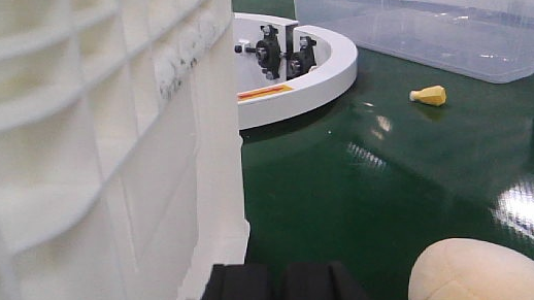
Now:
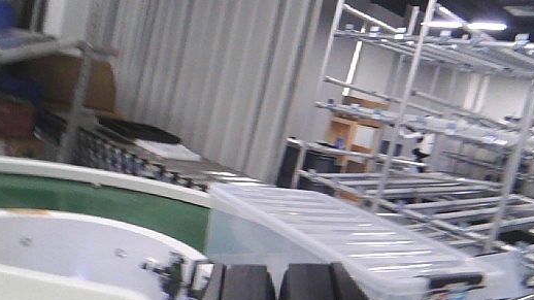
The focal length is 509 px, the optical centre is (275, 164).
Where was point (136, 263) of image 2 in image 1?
[227, 46]
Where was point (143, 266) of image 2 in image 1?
[239, 50]
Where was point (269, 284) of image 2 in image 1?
on the gripper
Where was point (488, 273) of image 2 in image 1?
out of view
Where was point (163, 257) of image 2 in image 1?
[255, 34]
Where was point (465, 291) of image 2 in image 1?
out of view
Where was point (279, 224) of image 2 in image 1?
out of view
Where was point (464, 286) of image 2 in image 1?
out of view
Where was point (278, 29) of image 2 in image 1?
out of view
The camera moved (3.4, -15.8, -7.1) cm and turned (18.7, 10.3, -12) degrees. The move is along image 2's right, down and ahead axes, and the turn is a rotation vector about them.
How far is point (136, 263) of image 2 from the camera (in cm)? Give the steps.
Same point in image 1: (227, 46)
Lens distortion: small
With the camera's turn undone = (227, 46) rotated by (-18.7, -10.3, 12) degrees = (143, 195)
Parallax in y = 195 - 263 = -68 px
Pixels from centre = 195 - 164 = 31 px
Depth = (focal length · move down - pixels from centre · move ahead) / parallax = (509 · (-15.8) - 31 · (-7.1)) / (-68) = (-8042.2 - (-220.1)) / (-68) = -7822.1 / (-68) = 115.0 cm
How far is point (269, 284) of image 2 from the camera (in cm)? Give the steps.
Same point in image 1: it moves with the camera, so can't triangulate
Depth ≈ 10.9 cm
